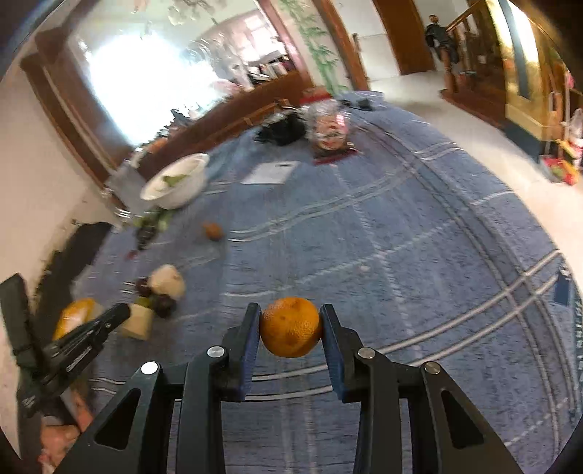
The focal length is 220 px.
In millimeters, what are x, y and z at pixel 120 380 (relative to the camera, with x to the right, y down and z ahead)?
(-209, 160, 184)

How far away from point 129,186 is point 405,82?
162.84 inches

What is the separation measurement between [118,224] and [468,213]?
849 millimetres

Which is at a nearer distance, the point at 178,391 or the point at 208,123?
the point at 178,391

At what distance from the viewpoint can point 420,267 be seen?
13.5cm

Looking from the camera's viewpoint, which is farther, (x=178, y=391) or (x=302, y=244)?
(x=302, y=244)

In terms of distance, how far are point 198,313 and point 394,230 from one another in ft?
0.636

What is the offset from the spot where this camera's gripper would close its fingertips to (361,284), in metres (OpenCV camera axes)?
(0.051, -0.013, 0.021)

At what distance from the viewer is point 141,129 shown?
42.96 inches

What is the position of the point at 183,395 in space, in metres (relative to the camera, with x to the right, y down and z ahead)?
(-0.033, 0.046, 0.055)

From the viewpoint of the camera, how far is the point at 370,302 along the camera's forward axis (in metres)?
0.139

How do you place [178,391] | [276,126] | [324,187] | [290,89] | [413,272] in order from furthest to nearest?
1. [290,89]
2. [276,126]
3. [324,187]
4. [413,272]
5. [178,391]

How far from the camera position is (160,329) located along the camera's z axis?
0.211 m

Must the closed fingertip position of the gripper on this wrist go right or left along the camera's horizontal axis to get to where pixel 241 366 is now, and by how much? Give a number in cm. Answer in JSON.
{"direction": "left", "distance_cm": 1.9}

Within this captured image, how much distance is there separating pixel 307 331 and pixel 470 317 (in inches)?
3.94

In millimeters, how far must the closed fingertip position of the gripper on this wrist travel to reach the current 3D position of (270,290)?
57

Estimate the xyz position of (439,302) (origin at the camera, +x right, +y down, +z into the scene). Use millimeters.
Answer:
(95, 32, 114)

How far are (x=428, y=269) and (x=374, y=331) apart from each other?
0.056 metres

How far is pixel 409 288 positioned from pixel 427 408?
9.5 centimetres

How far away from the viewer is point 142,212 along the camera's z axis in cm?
46.6

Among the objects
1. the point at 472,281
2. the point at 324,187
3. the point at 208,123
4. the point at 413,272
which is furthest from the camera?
the point at 208,123

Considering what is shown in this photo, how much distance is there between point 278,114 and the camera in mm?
343

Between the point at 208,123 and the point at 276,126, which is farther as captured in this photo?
the point at 208,123

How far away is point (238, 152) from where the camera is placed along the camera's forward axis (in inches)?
17.57

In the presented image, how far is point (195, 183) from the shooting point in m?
0.367

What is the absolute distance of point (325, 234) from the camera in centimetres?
19.6

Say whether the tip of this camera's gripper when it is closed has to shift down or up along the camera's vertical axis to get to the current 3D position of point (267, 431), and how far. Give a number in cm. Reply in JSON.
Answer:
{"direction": "down", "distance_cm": 7.9}
